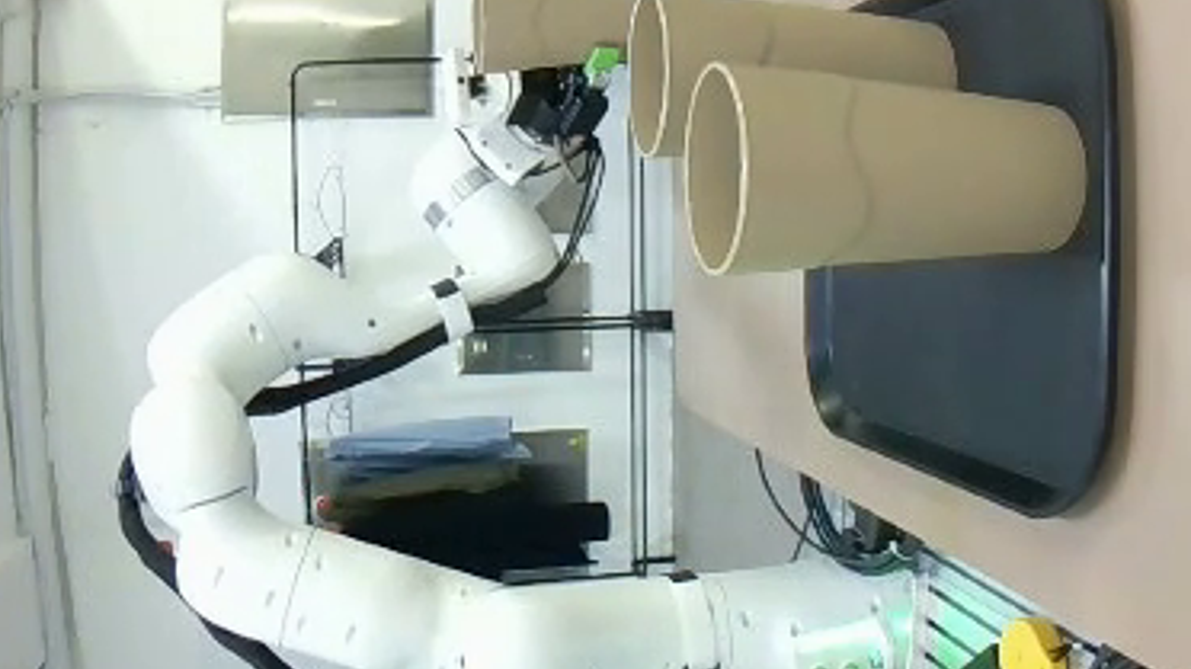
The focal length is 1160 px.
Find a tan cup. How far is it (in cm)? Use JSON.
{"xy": [814, 168], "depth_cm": 42.5}
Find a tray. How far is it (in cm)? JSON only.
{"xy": [958, 366], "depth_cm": 58.6}
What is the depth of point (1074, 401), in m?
0.482
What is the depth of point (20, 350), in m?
3.789
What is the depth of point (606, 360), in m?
4.276
